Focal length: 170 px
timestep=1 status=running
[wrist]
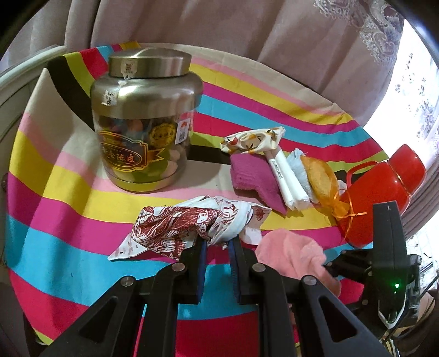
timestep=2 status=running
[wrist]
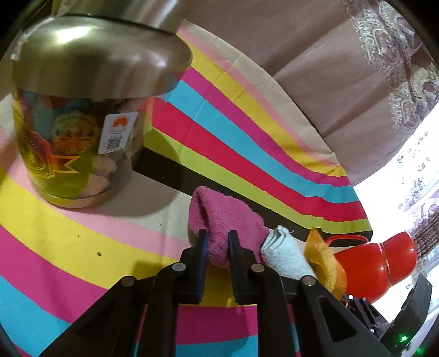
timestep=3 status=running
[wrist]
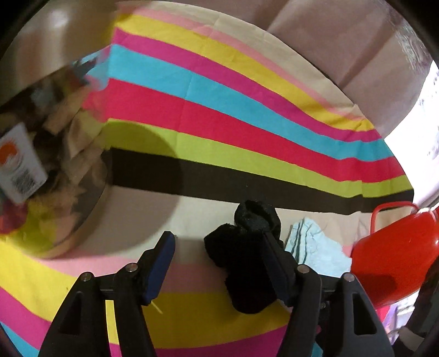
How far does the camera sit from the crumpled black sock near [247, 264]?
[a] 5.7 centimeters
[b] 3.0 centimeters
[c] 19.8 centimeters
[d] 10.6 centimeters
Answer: [d] 10.6 centimeters
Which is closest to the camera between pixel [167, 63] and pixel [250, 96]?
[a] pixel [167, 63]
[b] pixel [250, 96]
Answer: [a] pixel [167, 63]
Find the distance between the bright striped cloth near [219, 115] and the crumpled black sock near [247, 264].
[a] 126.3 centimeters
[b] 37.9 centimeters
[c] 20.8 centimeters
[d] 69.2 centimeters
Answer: [c] 20.8 centimeters
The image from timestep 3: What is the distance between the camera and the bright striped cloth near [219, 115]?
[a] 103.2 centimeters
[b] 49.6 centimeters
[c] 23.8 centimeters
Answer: [c] 23.8 centimeters
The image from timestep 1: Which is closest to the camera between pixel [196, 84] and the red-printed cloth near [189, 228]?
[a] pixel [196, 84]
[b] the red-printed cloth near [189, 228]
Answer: [b] the red-printed cloth near [189, 228]
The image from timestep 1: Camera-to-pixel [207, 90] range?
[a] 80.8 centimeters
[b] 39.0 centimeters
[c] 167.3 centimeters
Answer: [b] 39.0 centimeters
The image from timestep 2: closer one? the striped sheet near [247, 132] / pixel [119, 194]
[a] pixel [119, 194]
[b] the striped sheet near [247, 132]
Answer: [a] pixel [119, 194]
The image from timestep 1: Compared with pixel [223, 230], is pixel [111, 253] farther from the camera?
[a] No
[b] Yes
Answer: [b] Yes
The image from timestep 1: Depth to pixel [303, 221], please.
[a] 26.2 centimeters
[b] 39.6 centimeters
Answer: [a] 26.2 centimeters
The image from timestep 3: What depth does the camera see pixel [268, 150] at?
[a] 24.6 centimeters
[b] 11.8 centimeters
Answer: [a] 24.6 centimeters
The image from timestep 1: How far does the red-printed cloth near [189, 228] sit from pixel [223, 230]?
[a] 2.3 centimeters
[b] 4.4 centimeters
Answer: [a] 2.3 centimeters
